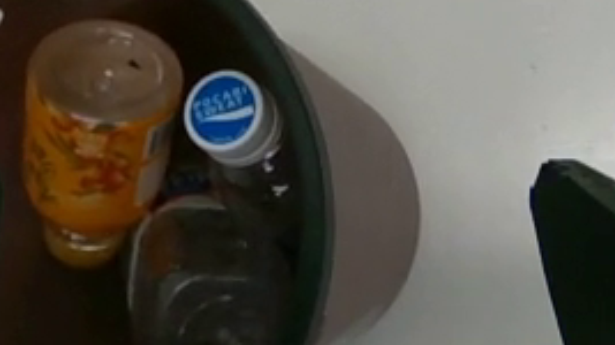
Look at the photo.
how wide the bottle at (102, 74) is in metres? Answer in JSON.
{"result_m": 0.059}

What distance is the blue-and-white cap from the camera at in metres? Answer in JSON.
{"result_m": 0.312}

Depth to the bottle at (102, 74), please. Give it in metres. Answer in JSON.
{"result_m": 0.371}

